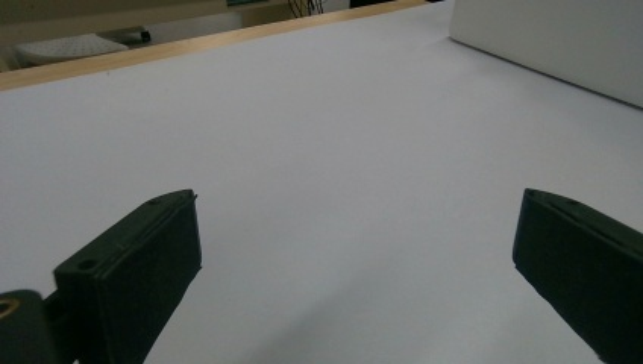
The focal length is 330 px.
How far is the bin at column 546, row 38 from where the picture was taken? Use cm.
Maybe 34.9 centimetres.
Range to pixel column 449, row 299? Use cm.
Maybe 16.0 centimetres.
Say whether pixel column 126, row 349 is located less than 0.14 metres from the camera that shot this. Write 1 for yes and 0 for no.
1
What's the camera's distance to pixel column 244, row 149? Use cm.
Around 23.8 centimetres.
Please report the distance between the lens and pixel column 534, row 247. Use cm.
Depth: 8.5 centimetres.
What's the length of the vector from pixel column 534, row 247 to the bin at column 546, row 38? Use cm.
My estimate is 36.5 centimetres.
